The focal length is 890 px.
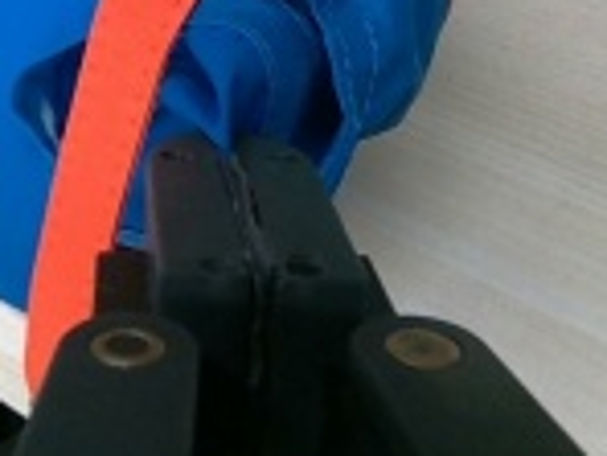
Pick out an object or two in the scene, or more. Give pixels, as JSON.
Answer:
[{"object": "orange strap", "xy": [104, 117]}]

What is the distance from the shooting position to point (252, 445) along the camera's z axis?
0.088 meters

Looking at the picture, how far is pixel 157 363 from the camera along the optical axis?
72mm

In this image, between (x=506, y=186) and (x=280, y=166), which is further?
(x=506, y=186)

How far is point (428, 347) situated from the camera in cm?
7.7

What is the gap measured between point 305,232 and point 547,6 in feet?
0.569

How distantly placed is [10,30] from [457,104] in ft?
0.438

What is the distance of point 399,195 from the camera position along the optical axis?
0.257m

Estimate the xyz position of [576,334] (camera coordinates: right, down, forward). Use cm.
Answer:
(6.9, 2.7, 25.0)

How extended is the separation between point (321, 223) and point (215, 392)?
0.067 ft

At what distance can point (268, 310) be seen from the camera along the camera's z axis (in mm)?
83

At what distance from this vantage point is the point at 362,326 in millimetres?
79

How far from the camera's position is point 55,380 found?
0.223 ft

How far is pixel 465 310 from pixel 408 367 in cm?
18.6

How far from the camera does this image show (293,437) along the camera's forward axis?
0.086m

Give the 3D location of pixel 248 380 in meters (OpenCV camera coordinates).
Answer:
(-0.006, 0.014, 0.086)
